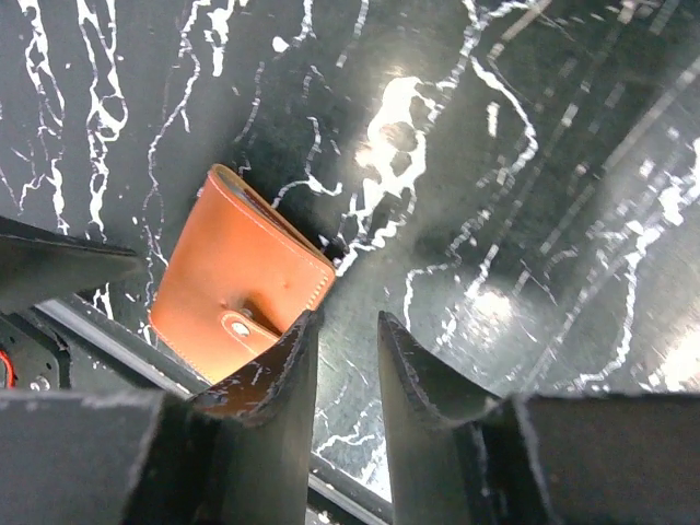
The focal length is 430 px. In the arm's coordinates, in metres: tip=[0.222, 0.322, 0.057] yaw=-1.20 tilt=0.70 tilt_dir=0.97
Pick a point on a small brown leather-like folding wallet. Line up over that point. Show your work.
Small brown leather-like folding wallet: pixel (244, 273)
Spot straight below the gripper: (395, 282)
Error right in the image ≈ -0.068 m
Error up in the image ≈ 0.001 m
Image right, in the arm's axes = (cos(yaw), sin(yaw)) = (cos(-1.20), sin(-1.20)) = (0.362, -0.932)
Image up, in the arm's axes = (-sin(yaw), cos(yaw)) = (0.932, 0.362)
Move = error right × image right + error up × image up = -0.068 × (0.362, -0.932) + 0.001 × (0.932, 0.362) = (-0.024, 0.064) m
New position = tip + move = (0.222, 0.322) + (-0.024, 0.064) = (0.198, 0.386) m
Distance to move = √((-0.024)² + 0.064²) = 0.068 m
Already lined up (within 0.02 m)? 0.068 ≥ 0.02, so no
